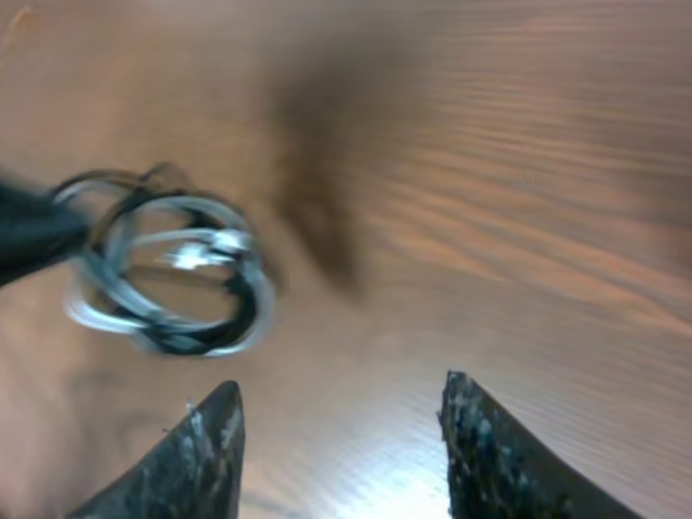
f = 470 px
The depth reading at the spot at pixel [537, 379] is 25.6 cm.
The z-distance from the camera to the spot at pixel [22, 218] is 19.2 cm.
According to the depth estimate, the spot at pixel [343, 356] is 31.6 cm from the camera.
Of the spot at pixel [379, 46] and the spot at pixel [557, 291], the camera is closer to the spot at pixel [557, 291].
